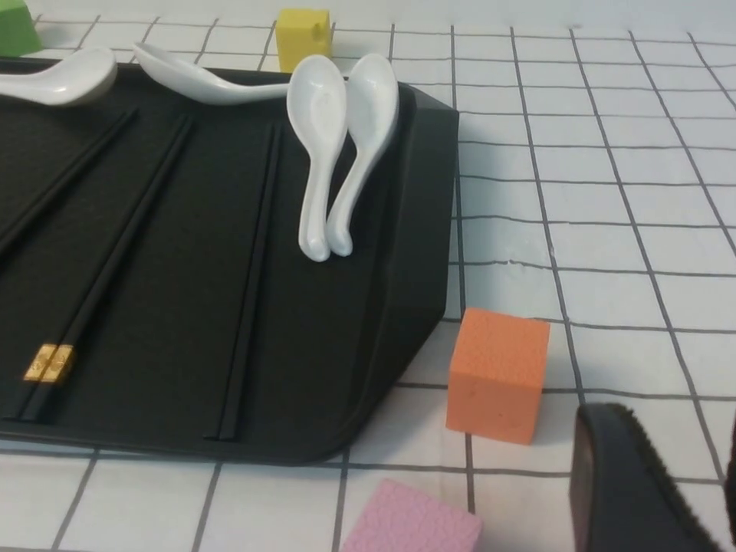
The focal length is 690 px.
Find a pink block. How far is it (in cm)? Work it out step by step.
Position in the image: (409, 522)
Edge pixels: (359, 515), (476, 515)
Apparent span = 476 − 359 = 117 px
True span ≈ 3.8 cm
Depth = focal length × true span / apparent span = 690 × 3.8 / 117 = 22.4 cm
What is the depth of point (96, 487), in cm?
27.3
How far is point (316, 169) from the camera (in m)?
0.401
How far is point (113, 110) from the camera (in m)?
0.496
